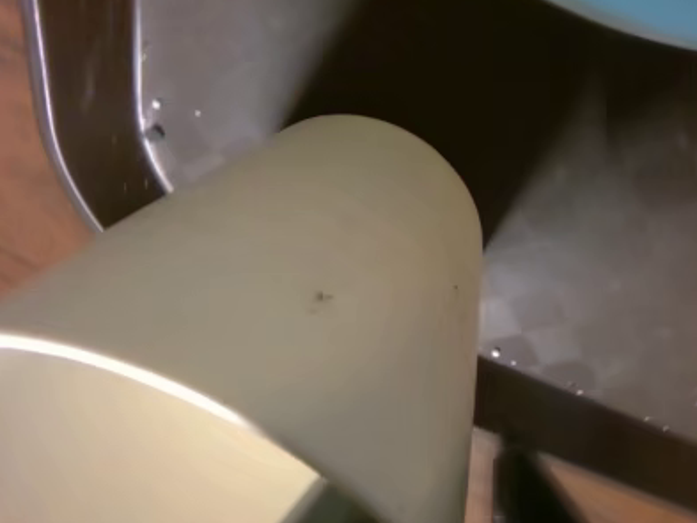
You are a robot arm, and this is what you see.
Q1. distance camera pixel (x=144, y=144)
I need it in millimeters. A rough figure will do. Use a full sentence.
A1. The depth of pixel (x=144, y=144) is 153 millimetres.

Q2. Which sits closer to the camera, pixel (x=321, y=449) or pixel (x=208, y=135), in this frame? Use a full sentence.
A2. Pixel (x=321, y=449) and pixel (x=208, y=135) differ in depth, and the closer of them is pixel (x=321, y=449).

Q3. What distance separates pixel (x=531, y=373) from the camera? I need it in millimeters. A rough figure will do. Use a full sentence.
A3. The camera sees pixel (x=531, y=373) at a depth of 153 millimetres.

